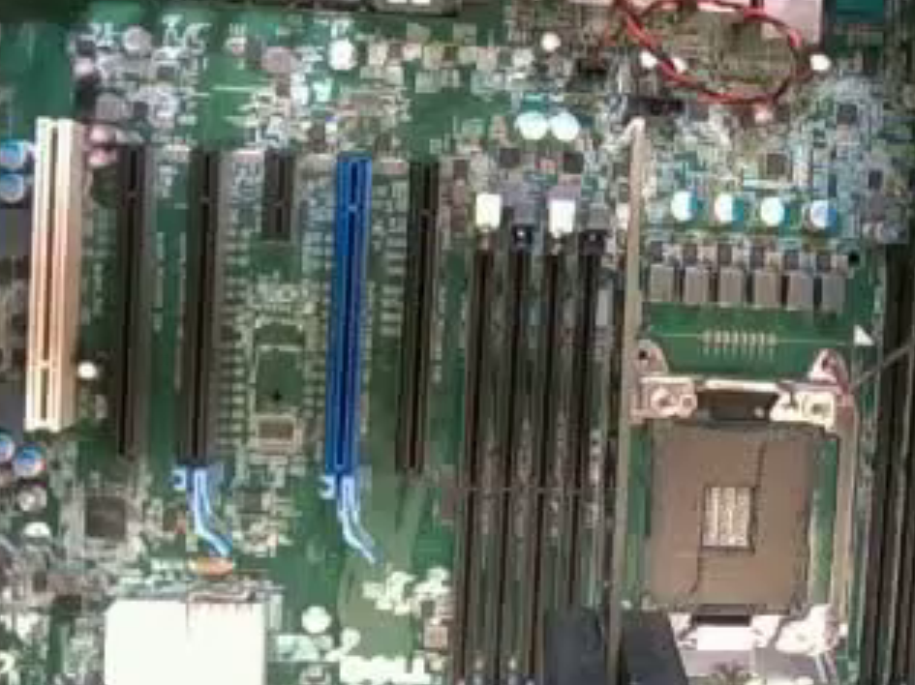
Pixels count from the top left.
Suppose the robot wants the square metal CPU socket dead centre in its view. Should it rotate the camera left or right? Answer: Right.
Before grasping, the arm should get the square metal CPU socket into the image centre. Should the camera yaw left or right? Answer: Right.
